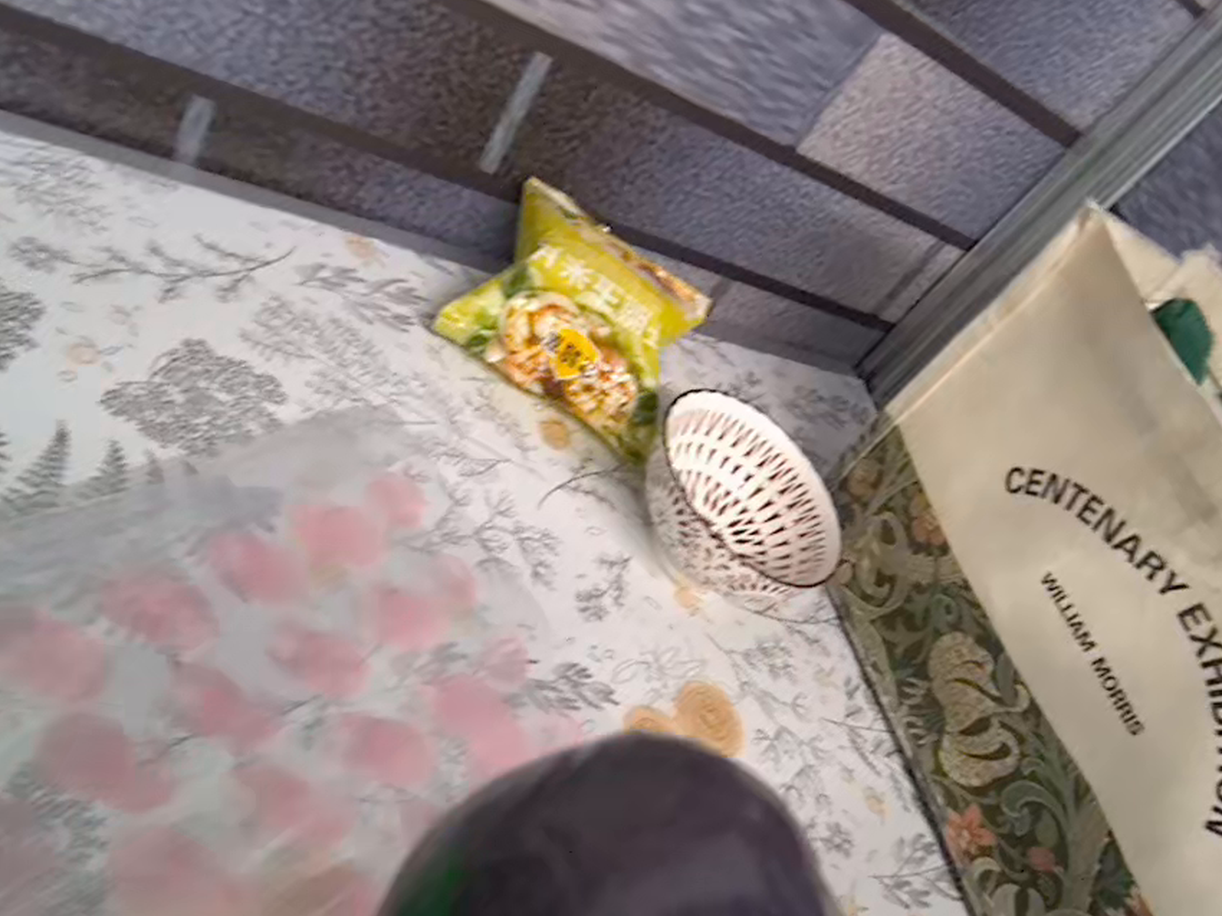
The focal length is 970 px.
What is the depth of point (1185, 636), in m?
0.426
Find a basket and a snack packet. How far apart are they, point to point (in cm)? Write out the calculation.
Basket: at (742, 504), depth ≈ 53.7 cm
Snack packet: at (570, 324), depth ≈ 49.7 cm
Difference across the image ≈ 12.6 cm
Depth difference = 53.7 - 49.7 = 4.0 cm
Total distance = sqrt(difference across the image^2 + depth difference^2) = sqrt(12.6^2 + 4.0^2) = 13.2 cm
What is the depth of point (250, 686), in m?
0.345
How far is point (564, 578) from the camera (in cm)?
46.3
